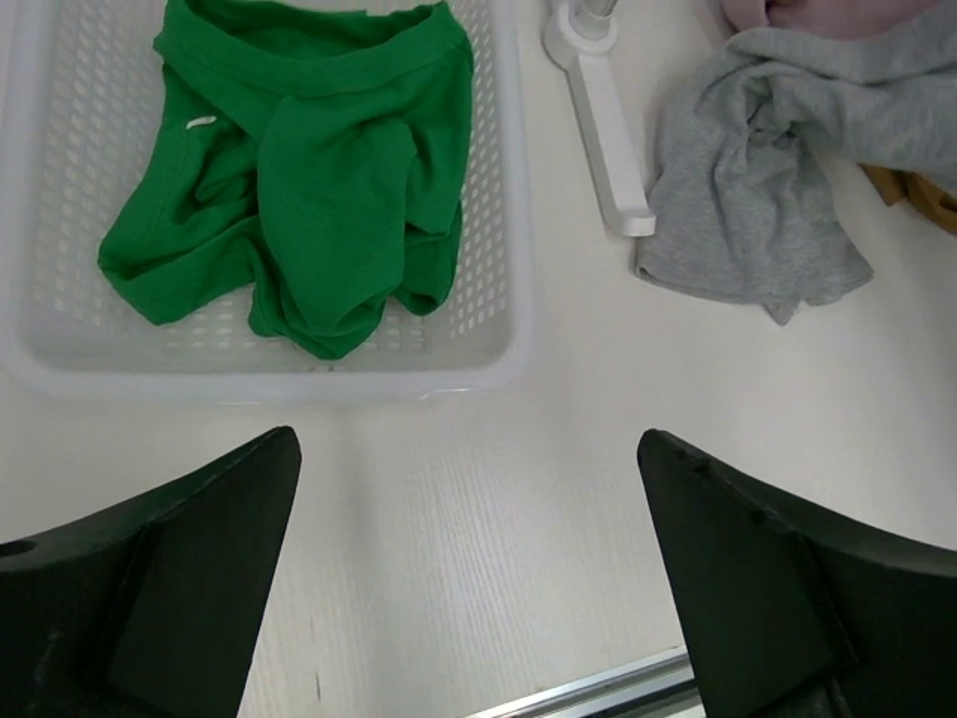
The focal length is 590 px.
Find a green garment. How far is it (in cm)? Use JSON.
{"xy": [304, 178], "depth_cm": 33.5}
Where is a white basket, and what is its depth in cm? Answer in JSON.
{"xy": [84, 83], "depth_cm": 32.6}
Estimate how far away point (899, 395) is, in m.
0.500
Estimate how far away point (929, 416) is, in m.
0.503
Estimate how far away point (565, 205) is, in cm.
46.3
